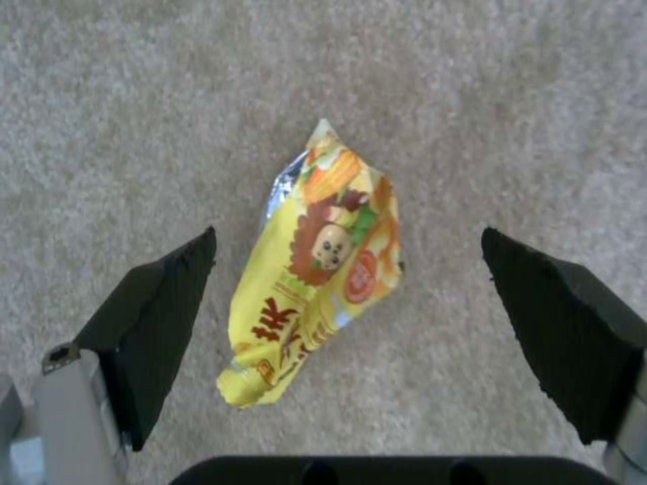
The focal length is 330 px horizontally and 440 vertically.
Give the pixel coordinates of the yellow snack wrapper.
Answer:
(317, 269)

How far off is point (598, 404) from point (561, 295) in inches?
0.82

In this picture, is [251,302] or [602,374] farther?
[251,302]

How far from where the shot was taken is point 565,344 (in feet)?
0.28

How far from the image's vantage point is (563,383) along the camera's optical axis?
0.08m

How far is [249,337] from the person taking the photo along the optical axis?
0.14 meters

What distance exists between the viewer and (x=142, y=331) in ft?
0.26

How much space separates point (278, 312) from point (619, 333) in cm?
10.9

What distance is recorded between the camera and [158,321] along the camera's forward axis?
85 mm

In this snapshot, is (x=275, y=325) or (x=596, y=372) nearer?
(x=596, y=372)

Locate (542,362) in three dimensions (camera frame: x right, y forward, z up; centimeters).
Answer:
(6.2, 9.2, -2.5)

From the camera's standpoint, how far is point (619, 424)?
0.07 meters

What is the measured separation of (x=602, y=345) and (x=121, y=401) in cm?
10.9

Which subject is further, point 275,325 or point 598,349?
point 275,325

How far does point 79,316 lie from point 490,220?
20.7 cm

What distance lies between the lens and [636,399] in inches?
2.67

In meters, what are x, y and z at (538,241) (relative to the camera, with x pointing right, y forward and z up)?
(0.106, 0.159, 0.001)

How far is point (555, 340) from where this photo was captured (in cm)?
8.7
